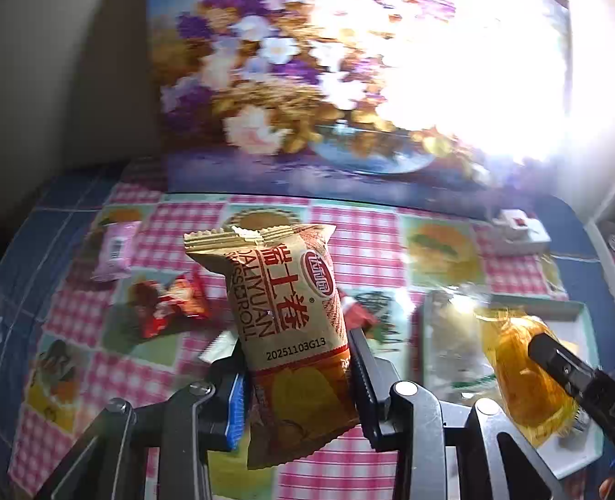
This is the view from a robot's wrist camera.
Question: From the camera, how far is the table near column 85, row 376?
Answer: 23.8 centimeters

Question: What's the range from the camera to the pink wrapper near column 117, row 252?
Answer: 30.9 centimeters

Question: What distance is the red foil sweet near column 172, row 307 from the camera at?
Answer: 25.9 centimeters

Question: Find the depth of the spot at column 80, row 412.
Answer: 20.9 centimeters

